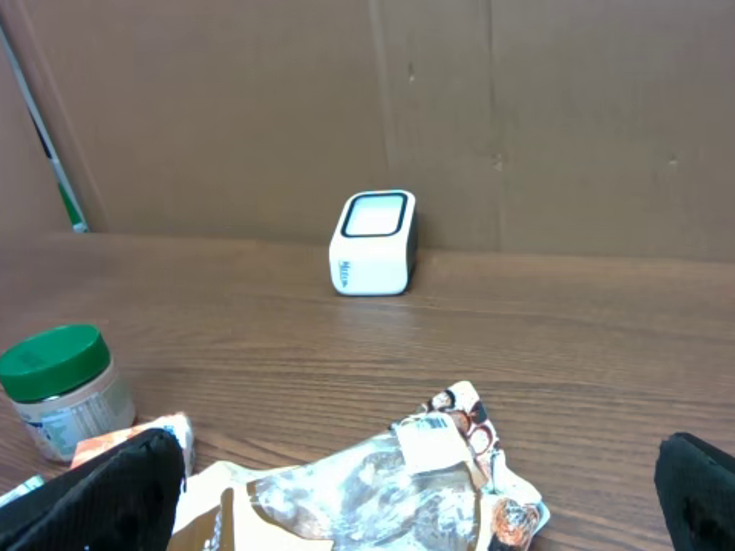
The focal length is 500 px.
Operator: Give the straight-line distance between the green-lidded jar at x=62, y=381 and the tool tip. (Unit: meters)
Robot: 0.355 m from the fingertips.
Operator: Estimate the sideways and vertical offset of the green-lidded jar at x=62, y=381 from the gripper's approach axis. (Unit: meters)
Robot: Move 0.253 m to the left and 0.140 m down.
